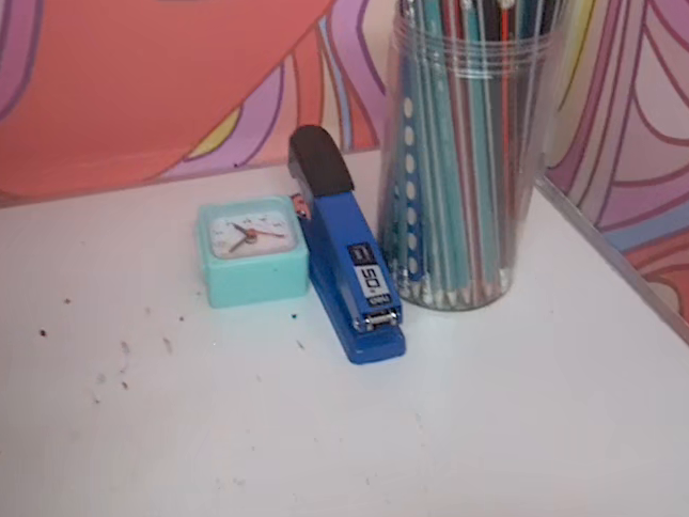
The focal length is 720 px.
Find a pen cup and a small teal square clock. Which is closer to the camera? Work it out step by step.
Pen cup: pixel (467, 85), depth ≈ 34.3 cm
Small teal square clock: pixel (253, 246), depth ≈ 43.3 cm
Compare the depths: 34.3 < 43.3
Closer: pen cup
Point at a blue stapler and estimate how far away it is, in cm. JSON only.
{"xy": [346, 264], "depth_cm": 40.7}
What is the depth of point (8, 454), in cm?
35.2
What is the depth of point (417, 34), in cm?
34.1
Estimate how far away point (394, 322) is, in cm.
38.6
